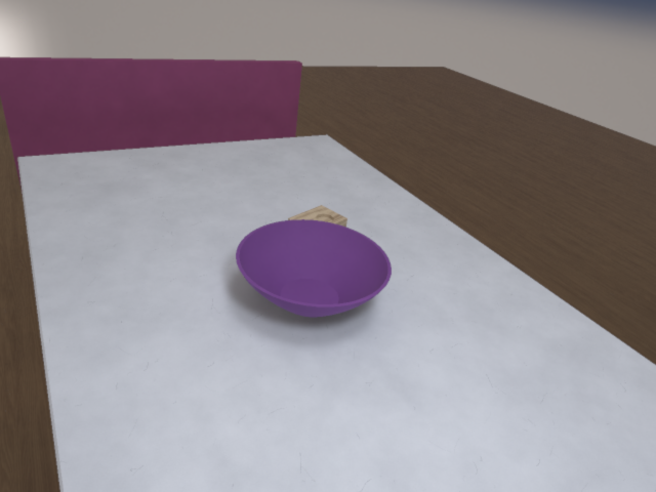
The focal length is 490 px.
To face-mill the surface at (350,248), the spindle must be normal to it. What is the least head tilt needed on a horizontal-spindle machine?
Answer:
40 deg.
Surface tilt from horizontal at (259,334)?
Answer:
0 deg.
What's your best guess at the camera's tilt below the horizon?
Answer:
31 deg.
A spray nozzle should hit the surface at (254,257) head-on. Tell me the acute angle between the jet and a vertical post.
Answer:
50 deg.
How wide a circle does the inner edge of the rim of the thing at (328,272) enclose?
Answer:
15.4 cm.
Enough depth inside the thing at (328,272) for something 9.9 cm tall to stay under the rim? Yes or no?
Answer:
No.
